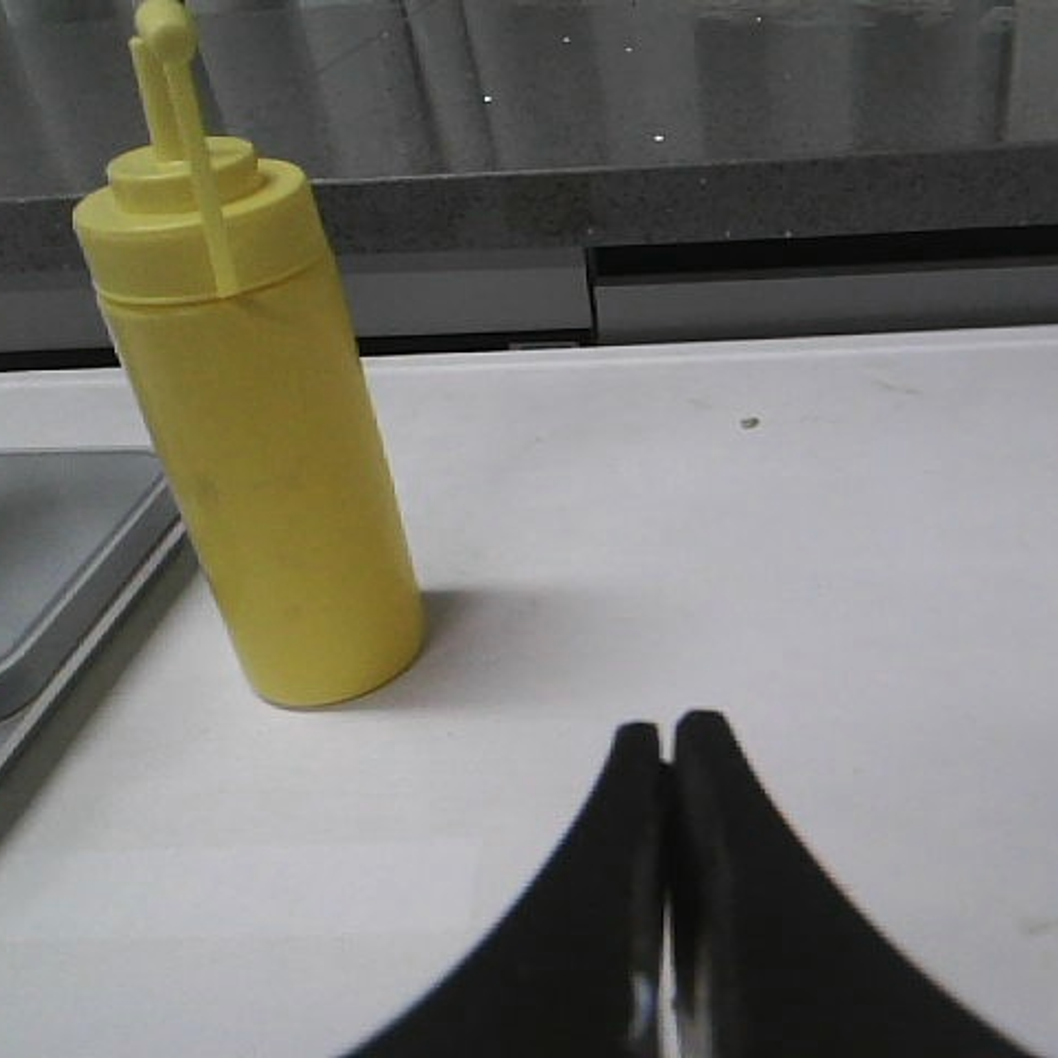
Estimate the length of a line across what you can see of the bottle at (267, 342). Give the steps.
Actual size: about 5.9 cm
Edge pixels: (134, 387), (347, 316)
Size in pixels = sqrt((347 - 134)^2 + (387 - 316)^2) = 225 px
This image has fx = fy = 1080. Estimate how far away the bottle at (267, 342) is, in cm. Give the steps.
Depth = focal length * actual size / size in pixels = 1080 * 5.9 / 225 = 28.3 cm
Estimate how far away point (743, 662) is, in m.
0.364
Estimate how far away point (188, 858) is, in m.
0.311
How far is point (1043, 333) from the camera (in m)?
0.557
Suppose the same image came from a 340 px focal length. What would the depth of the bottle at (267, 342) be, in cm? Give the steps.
Depth = focal length * actual size / size in pixels = 340 * 5.9 / 225 = 8.9 cm
